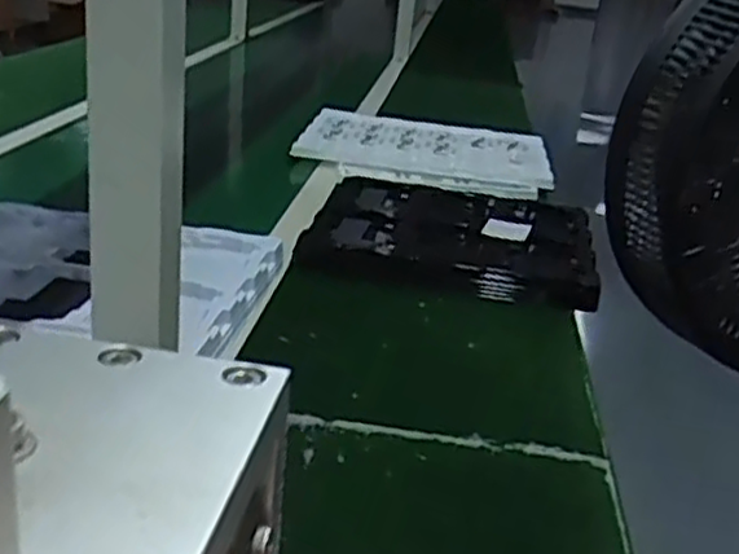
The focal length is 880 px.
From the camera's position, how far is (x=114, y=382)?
0.199 m

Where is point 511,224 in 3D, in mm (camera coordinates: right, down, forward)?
(169, -62, 1043)

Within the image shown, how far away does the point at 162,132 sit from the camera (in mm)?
476

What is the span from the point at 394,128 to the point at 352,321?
2.369 feet

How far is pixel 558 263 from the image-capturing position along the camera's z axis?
95.1 cm

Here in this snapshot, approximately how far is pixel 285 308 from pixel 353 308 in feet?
0.210

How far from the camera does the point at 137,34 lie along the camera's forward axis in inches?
17.75

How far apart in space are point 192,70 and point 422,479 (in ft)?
5.582

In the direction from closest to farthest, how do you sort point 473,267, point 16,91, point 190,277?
point 190,277
point 473,267
point 16,91

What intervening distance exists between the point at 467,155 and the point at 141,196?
37.10 inches

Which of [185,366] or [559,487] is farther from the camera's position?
[559,487]

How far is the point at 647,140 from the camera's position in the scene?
65.9 cm

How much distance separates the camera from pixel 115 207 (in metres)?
0.490

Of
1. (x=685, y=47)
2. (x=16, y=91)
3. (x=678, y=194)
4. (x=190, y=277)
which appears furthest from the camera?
(x=16, y=91)

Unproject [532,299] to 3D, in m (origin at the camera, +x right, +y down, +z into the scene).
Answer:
(0.164, 0.023, 0.882)

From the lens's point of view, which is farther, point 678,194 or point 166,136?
point 678,194

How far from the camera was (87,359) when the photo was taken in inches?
7.98

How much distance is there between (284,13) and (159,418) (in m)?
2.685

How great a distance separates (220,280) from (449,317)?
22.0 cm

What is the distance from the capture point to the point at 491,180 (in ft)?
4.198

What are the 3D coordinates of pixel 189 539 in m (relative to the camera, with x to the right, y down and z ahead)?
(-0.031, 0.045, 0.151)

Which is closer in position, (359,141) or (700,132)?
(700,132)

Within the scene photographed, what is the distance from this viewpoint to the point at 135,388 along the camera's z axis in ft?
0.647
